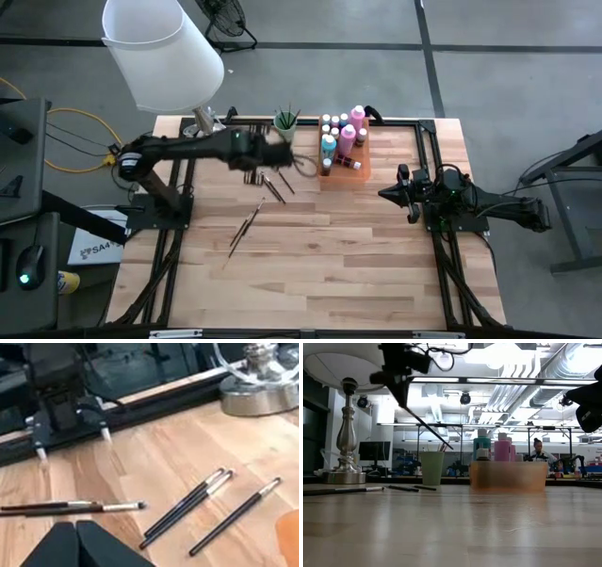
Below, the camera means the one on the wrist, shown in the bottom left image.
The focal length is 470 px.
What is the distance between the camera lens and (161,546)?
44.1 centimetres

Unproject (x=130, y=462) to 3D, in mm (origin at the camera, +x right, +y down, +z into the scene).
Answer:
(-28, 10, 642)

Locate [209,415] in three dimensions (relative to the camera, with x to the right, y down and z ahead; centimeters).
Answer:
(8.3, -5.7, 73.1)

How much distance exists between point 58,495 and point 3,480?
0.136 metres

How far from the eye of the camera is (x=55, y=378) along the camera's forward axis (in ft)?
2.315

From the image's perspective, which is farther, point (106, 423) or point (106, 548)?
point (106, 423)

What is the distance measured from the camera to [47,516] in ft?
1.790

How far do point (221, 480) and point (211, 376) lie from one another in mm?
351

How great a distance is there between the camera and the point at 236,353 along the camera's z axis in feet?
2.437

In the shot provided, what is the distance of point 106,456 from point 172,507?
199 millimetres

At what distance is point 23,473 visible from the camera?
0.696 m

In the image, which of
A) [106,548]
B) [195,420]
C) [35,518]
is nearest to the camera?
[106,548]

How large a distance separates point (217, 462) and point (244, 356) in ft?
0.730

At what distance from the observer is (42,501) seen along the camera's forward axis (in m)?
0.585

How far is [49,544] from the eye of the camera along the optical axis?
0.288ft

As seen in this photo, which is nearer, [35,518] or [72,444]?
[35,518]

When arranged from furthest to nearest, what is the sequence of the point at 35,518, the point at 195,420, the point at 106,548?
the point at 195,420, the point at 35,518, the point at 106,548

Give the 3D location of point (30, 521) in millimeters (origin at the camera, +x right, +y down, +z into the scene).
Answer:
(-140, 79, 541)

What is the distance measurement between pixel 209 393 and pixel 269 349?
0.130 meters

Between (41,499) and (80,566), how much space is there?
0.525 m

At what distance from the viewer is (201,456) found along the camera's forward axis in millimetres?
606

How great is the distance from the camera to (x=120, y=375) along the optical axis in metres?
3.470
